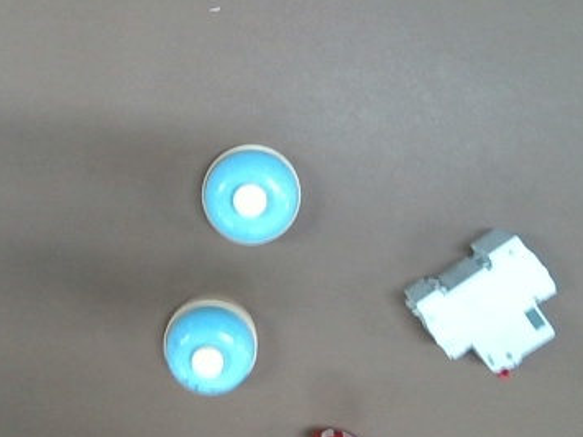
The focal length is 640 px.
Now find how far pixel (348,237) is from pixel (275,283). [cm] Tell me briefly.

The distance of pixel (275,283) from pixel (348,237) is about 5.8 cm.

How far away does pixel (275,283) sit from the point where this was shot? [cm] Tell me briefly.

The range from the camera to pixel (275,283) is 42.8 cm.

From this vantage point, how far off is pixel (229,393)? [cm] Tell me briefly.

The range from the camera to pixel (229,393) is 43.8 cm.

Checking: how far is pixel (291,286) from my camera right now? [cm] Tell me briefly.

Pixel (291,286) appears at a camera distance of 42.9 cm.

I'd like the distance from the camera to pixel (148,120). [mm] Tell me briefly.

Seen from the camera, pixel (148,120) lies at a depth of 410 mm.

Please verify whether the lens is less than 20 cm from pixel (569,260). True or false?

false

